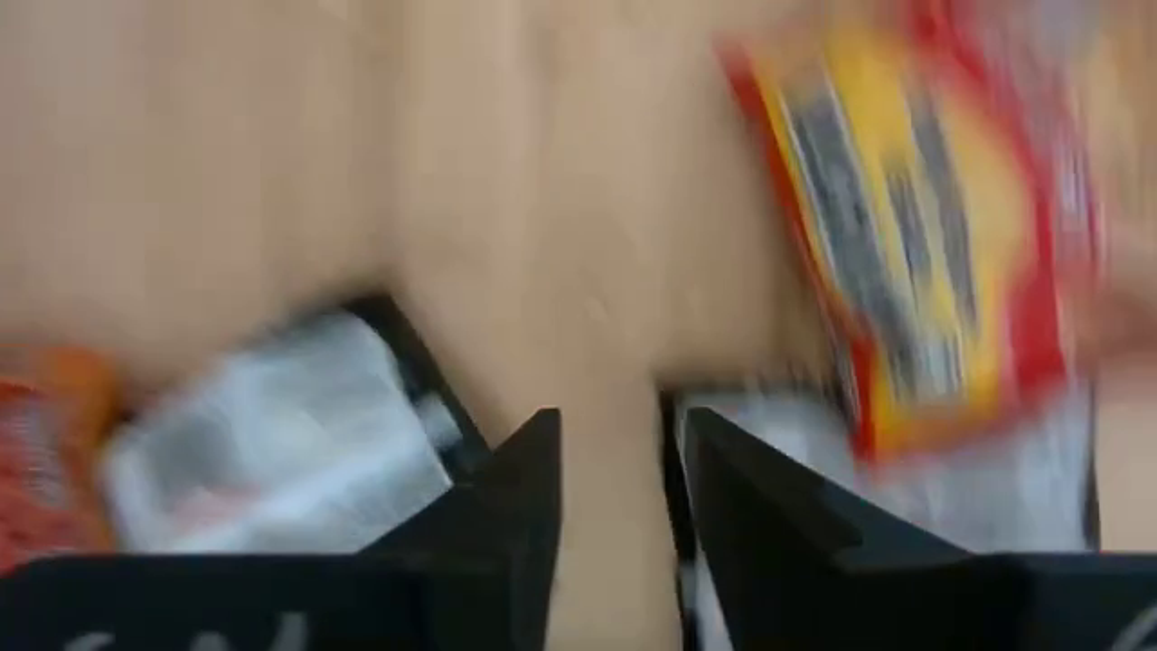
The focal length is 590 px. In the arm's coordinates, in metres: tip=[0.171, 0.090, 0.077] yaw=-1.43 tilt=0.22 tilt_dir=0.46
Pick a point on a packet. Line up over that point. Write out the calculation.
Packet: at (906, 100)
Where the gripper would land: (623, 340)
Gap right in the image ≈ 0.073 m
Gap up in the image ≈ 0.071 m
Image right, in the arm's axes = (cos(yaw), sin(yaw)) = (cos(-1.43), sin(-1.43)) = (0.140, -0.990)
Image up, in the arm's axes = (-sin(yaw), cos(yaw)) = (0.990, 0.140)
Move = gap right · image right + gap up · image up = 0.073 · (0.140, -0.990) + 0.071 · (0.990, 0.140) = (0.081, -0.062) m
New position = tip + move = (0.171, 0.090) + (0.081, -0.062) = (0.252, 0.028) m
Distance to move = √(0.081² + (-0.062)²) = 0.102 m
Lined up already (within 0.02 m)? 0.102 ≥ 0.02, so no
